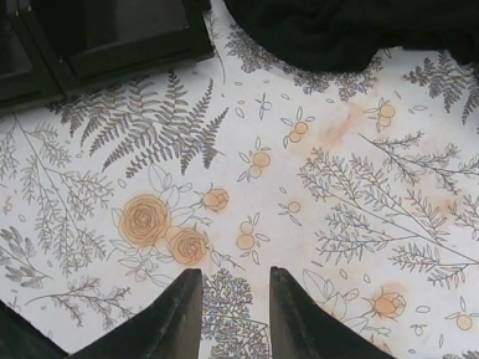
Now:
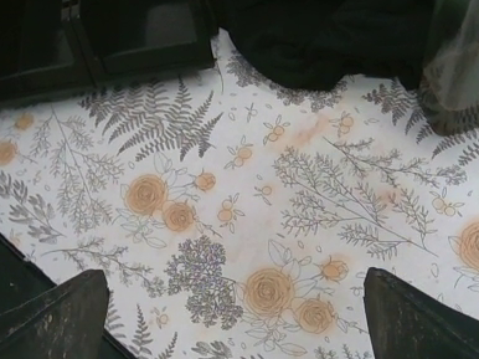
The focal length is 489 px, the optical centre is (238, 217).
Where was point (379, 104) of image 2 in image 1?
[425, 86]
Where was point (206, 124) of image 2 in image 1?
[209, 125]
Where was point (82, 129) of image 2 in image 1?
[55, 140]
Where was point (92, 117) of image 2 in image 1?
[65, 124]
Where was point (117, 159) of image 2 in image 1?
[103, 177]
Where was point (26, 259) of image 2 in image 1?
[9, 308]
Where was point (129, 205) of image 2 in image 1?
[125, 235]
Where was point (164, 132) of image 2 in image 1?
[157, 138]
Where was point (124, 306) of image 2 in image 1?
out of view
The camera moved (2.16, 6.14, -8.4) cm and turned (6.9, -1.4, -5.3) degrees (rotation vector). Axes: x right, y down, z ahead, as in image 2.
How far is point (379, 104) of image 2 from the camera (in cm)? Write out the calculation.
Match in image 1: (425, 86)
Lens distortion: small
Without the rotation = (425, 86) rotated by (-6.9, 1.4, 5.3) degrees = (443, 164)
Shift in x = 443 - 379 = 64 px
Pixels from centre = 443 - 238 = 205 px
Depth = (focal length · move right - pixels from centre · move ahead) / shift = (489 · 2.16 - 205 · (-8.4)) / 64 = (1056.24 - (-1722)) / 64 = 2778.24 / 64 = 43.4 cm
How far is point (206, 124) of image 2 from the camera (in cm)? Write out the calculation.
Match in image 1: (209, 125)
Lens distortion: small
Without the rotation = (209, 125) rotated by (-6.9, 1.4, 5.3) degrees = (227, 183)
Shift in y = 183 - 124 = 59 px
Pixels from centre = 183 - 217 = -34 px
Depth = (focal length · move down - pixels from centre · move ahead) / shift = (489 · 6.14 - (-34) · (-8.4)) / 59 = (3002.46 - 285.6) / 59 = 2716.86 / 59 = 46.0 cm
